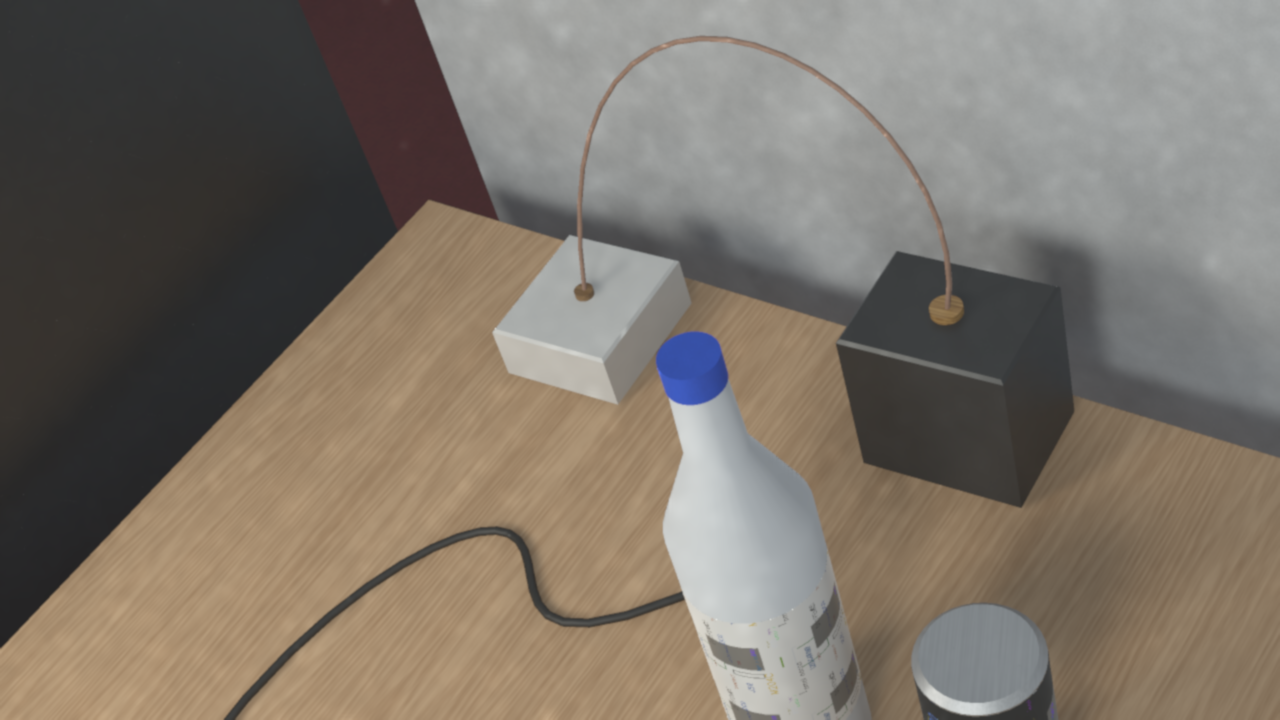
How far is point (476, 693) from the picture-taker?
1147 millimetres

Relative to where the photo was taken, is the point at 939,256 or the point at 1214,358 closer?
the point at 1214,358

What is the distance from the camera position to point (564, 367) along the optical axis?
4.218 ft

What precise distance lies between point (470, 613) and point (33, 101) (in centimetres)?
43.7

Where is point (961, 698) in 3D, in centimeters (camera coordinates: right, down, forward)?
(15.3, 16.1, 92.3)

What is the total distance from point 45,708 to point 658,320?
46.6cm

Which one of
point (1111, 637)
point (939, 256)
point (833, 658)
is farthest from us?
point (939, 256)

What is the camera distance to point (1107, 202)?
3.814 feet

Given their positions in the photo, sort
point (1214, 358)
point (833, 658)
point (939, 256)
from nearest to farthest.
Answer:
point (833, 658), point (1214, 358), point (939, 256)

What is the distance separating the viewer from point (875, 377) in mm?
1128

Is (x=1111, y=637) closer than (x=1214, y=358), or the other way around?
(x=1111, y=637)

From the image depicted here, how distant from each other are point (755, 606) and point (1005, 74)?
38.3 cm

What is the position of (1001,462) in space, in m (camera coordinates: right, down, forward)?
(0.210, 0.059, 1.124)

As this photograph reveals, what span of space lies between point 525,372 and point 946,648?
456mm

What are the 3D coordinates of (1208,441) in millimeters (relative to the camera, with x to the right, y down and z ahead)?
(338, 48, 1150)

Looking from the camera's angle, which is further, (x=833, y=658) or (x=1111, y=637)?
(x=1111, y=637)

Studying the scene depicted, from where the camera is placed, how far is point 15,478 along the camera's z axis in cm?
132.5

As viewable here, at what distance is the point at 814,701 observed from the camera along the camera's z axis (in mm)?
1001

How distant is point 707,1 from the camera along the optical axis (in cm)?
124.4

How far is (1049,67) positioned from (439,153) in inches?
69.67

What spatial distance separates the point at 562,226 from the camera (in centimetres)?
153.5

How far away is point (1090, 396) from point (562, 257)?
0.370m

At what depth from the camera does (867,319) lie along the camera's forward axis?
1.129 metres
